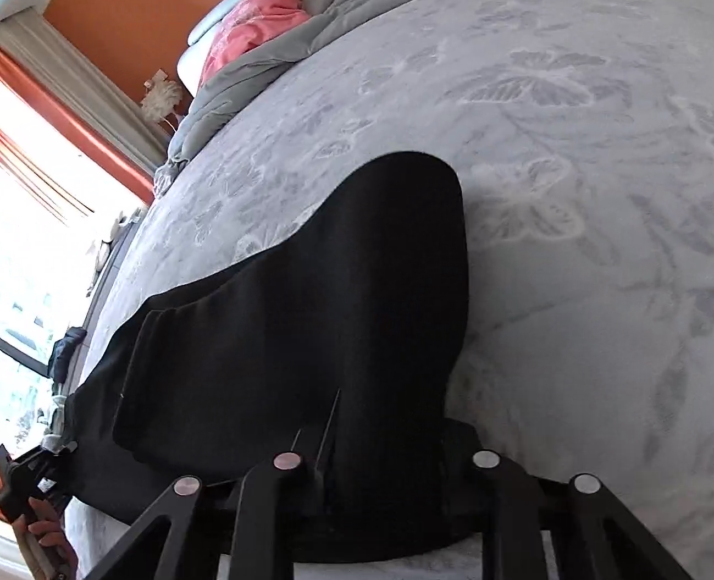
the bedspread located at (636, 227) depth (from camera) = 0.108 meters.
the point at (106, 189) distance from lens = 1.556 meters.
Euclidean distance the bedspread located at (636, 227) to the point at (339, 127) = 0.299 meters.
